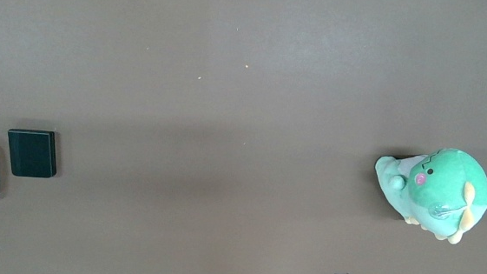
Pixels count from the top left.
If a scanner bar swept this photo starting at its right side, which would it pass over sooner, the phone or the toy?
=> the toy
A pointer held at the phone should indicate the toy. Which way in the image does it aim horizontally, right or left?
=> right
